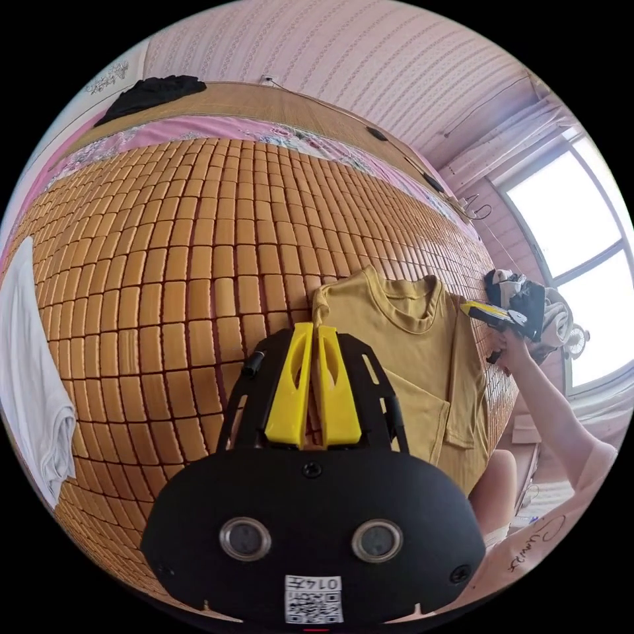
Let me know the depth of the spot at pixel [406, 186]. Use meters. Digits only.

0.552

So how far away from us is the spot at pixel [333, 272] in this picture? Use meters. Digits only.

0.258

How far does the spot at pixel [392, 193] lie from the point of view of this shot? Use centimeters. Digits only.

45.4

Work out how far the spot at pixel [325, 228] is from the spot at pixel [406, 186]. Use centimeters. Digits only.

56.0

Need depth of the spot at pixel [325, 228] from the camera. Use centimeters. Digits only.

28.2

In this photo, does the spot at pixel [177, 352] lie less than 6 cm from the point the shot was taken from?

no

